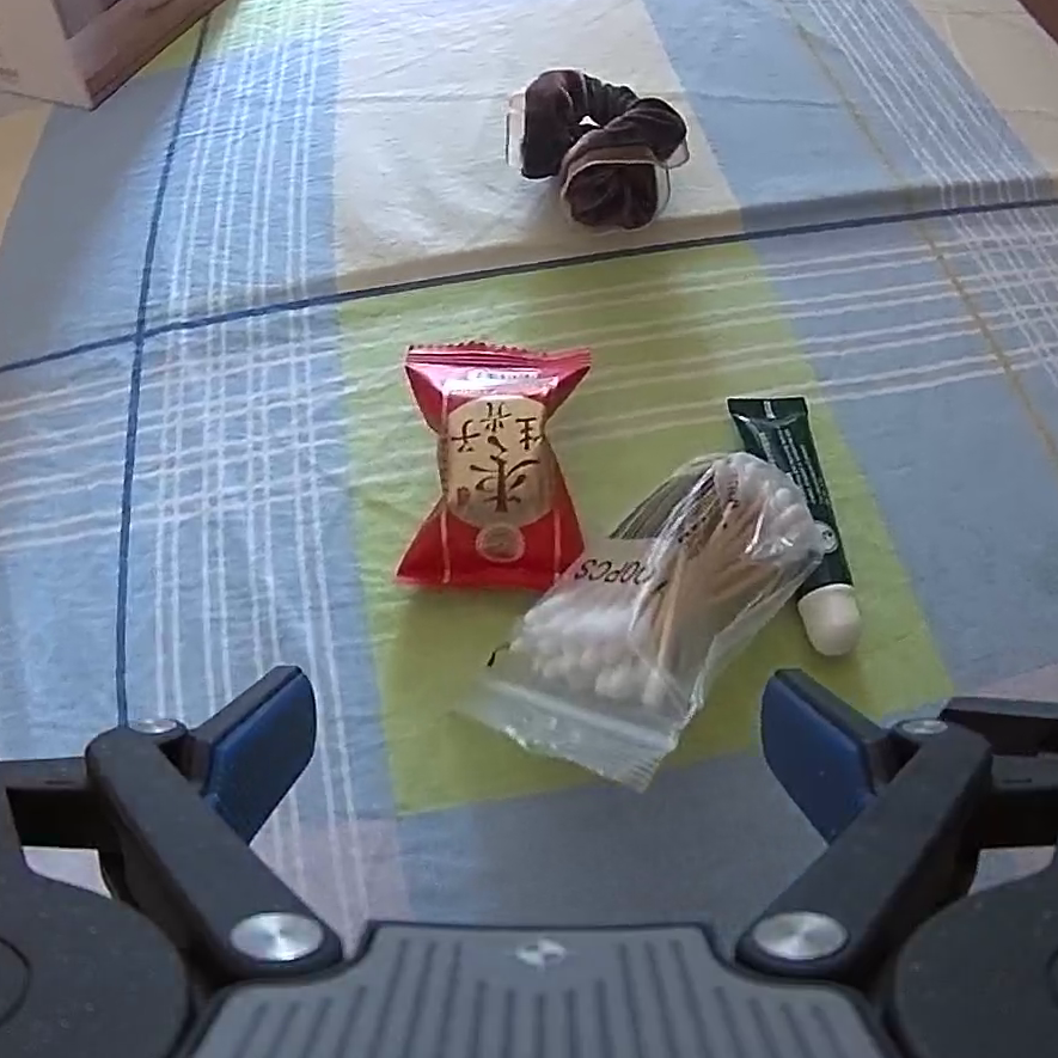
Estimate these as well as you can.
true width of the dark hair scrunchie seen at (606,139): 5 cm.
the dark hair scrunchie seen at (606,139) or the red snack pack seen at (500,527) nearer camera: The red snack pack.
